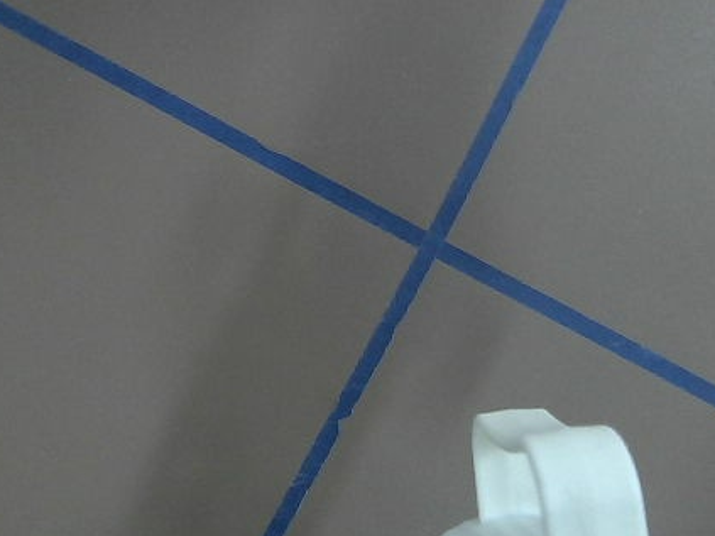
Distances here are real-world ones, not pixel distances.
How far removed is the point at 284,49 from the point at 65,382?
20.3 cm

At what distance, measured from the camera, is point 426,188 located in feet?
1.308

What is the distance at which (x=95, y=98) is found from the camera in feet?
1.320

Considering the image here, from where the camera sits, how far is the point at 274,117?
1.312 feet

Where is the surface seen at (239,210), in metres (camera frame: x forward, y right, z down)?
(0.402, -0.060, -0.029)

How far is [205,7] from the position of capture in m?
0.399

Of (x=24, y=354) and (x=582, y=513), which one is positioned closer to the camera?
(x=582, y=513)

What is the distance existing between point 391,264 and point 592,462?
226mm

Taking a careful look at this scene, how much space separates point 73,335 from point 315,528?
0.522ft

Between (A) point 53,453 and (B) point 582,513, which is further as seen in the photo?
(A) point 53,453

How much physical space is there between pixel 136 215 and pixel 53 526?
0.551 feet

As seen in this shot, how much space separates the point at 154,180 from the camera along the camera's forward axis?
15.85 inches

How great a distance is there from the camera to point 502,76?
1.298ft

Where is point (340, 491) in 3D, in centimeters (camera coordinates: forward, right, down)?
(40.5, -0.9, 11.6)

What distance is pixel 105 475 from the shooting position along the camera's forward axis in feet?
1.338

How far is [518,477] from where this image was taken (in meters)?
0.217

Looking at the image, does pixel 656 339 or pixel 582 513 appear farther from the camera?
pixel 656 339

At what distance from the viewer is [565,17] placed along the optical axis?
0.394 meters

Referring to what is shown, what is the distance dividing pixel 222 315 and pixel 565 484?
25.2cm

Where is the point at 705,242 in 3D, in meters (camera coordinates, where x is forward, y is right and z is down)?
(0.395, 0.177, -0.013)

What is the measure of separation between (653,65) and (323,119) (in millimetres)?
167
